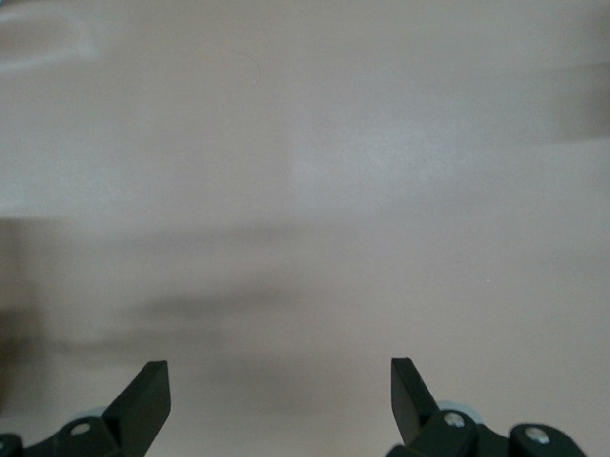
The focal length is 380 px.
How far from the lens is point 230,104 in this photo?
55.8cm

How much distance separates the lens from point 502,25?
0.525 meters

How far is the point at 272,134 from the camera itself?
1.834 feet

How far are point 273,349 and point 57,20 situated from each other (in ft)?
1.954

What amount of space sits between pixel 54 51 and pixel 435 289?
0.678 meters

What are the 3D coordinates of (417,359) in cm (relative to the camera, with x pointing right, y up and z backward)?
(17.3, -20.3, -58.0)

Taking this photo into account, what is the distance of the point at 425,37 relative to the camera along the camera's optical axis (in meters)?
0.533

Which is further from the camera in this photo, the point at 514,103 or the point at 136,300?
the point at 136,300

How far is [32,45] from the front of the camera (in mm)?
566

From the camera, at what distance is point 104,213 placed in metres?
0.586

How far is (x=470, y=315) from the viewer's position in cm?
56.8

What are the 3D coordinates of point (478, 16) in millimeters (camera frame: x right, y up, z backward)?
(244, 299, -526)

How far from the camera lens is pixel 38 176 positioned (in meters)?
0.586

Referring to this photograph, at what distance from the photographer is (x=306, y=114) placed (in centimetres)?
55.4

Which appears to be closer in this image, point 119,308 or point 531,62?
point 531,62

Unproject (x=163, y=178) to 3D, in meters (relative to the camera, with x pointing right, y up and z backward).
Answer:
(-0.216, 0.077, -0.575)

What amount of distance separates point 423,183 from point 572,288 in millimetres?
274

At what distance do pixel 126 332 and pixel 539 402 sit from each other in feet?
2.155

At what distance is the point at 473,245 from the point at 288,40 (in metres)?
0.405

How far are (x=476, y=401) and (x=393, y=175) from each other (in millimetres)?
374
